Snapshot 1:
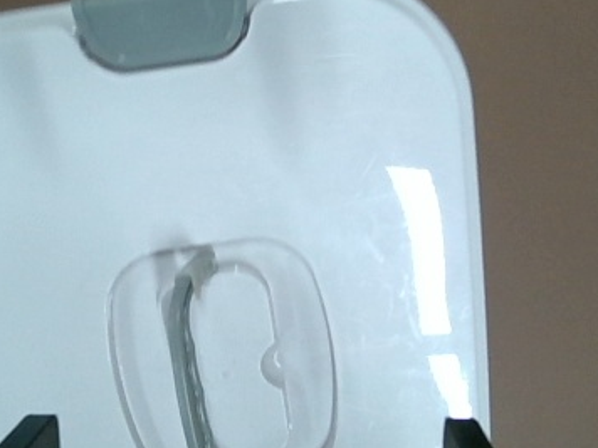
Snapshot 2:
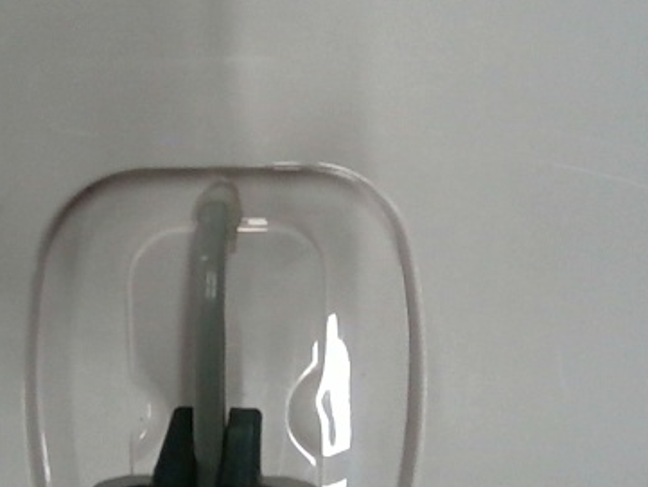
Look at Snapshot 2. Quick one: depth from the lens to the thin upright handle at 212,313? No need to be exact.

Depth: 168 millimeters.

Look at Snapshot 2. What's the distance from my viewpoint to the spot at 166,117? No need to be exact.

Estimated at 157 millimeters.

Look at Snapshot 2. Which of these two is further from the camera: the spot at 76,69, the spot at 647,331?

The spot at 647,331 sits farther back.

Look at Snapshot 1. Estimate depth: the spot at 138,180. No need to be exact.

264 millimeters or so.

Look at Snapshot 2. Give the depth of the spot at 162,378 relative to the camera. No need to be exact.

Roughly 176 millimeters from the viewpoint.

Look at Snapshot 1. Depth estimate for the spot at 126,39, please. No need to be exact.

Maybe 242 millimeters.

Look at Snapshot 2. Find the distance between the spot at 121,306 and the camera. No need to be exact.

I'd say 171 millimeters.

